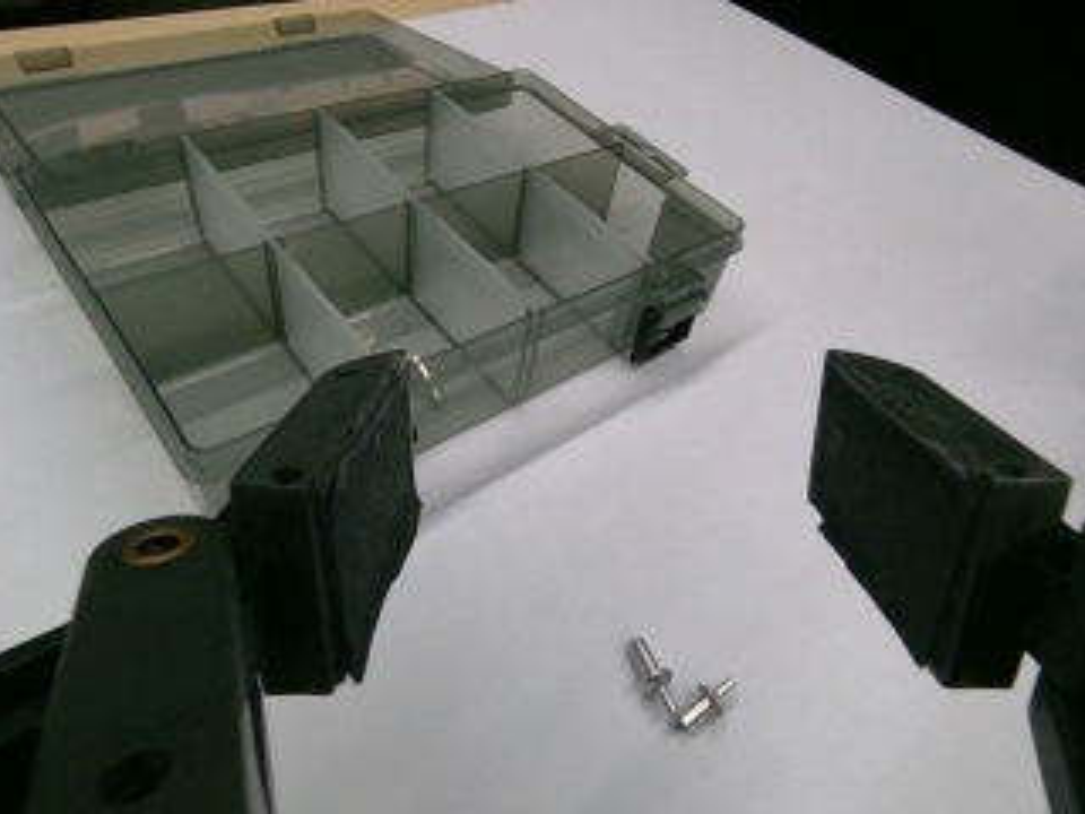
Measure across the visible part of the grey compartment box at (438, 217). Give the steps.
Physical size ≈ 20.2 cm
Edge pixels: (65, 277), (684, 179)
Size in pixels = √((684 - 65)² + (277 - 179)²) = 627 px
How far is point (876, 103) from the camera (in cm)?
47.5
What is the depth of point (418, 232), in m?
0.240
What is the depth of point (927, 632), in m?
0.078
